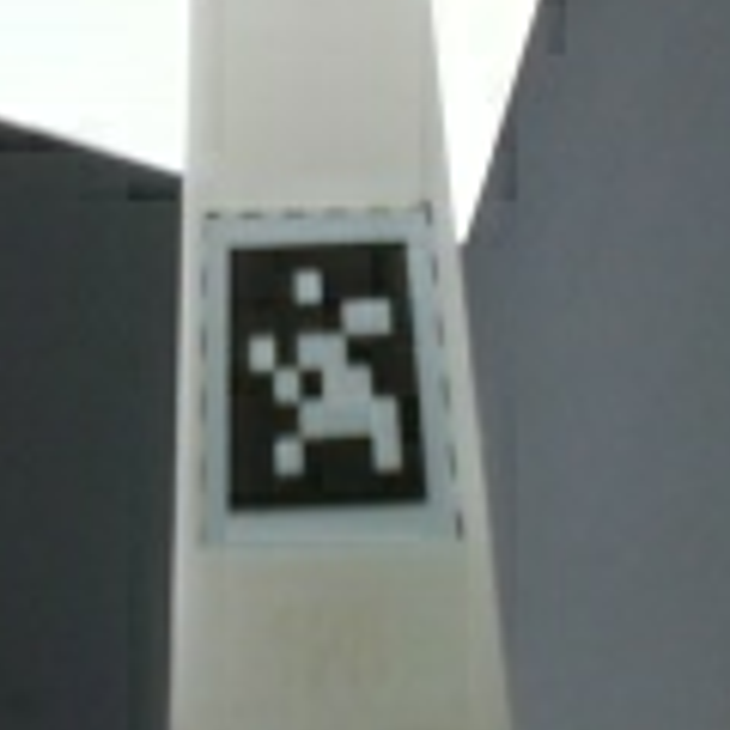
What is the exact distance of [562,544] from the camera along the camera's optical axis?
0.30 meters

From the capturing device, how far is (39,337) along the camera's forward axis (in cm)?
24.5

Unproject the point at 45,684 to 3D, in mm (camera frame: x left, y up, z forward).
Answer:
(102, -58, 300)

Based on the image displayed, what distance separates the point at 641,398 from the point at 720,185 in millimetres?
43

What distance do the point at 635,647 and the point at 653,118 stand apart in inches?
4.85

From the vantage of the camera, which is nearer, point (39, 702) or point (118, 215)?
point (118, 215)

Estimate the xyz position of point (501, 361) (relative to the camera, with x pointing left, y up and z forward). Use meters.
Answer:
(-0.037, 0.000, 0.269)

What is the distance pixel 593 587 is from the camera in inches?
12.32

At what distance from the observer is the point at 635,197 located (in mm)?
253

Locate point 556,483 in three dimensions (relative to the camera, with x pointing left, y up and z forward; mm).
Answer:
(-57, -20, 291)

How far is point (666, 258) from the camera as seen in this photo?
0.26 m

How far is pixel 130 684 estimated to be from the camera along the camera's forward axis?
305 millimetres

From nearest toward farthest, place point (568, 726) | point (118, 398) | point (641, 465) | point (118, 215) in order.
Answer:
point (118, 215) < point (118, 398) < point (641, 465) < point (568, 726)

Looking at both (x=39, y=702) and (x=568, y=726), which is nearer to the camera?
(x=39, y=702)

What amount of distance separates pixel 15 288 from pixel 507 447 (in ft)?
0.46

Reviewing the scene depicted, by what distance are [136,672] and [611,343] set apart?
0.16 m

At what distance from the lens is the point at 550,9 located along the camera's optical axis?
0.745ft

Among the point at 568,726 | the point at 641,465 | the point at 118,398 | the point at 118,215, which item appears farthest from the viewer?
the point at 568,726

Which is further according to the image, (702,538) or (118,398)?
(702,538)

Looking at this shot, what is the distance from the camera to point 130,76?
18.5cm

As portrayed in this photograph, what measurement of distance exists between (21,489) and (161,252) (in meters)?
0.06

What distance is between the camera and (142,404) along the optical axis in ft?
0.85

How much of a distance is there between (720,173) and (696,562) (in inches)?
3.49
